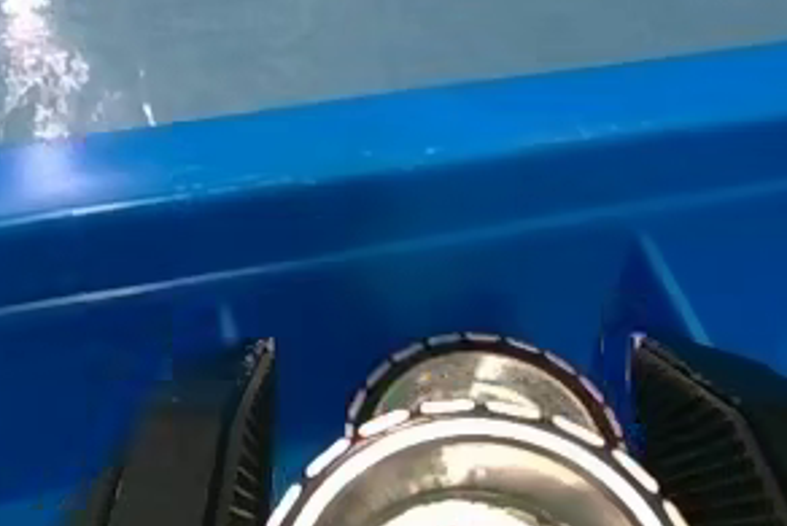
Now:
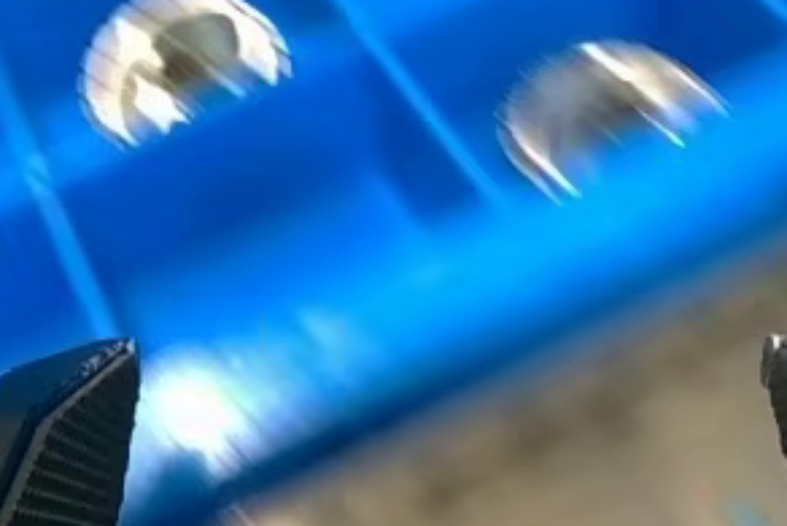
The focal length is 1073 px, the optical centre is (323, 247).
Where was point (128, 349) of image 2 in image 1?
on the gripper
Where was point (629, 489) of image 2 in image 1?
out of view
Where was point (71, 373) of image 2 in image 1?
on the gripper
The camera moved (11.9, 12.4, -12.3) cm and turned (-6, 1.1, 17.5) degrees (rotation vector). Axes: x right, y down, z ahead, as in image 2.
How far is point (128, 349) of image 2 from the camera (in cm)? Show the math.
In image 1: it moves with the camera, so can't triangulate
Depth ≈ 10.4 cm
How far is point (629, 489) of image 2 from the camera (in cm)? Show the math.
In image 1: out of view, so can't triangulate
Depth ≈ 17.0 cm
